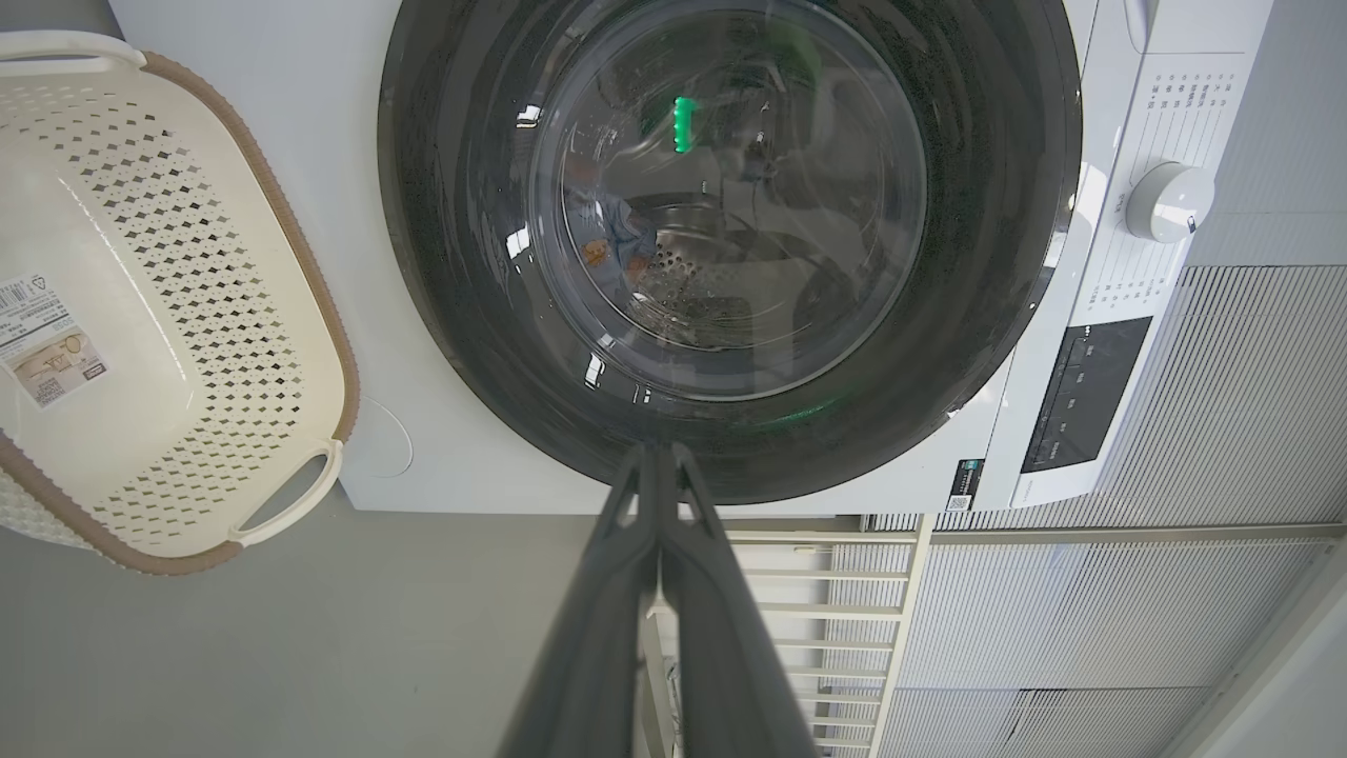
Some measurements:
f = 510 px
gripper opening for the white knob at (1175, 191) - 48 mm.
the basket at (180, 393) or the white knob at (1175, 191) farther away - The basket.
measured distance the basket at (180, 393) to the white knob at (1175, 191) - 752 mm.
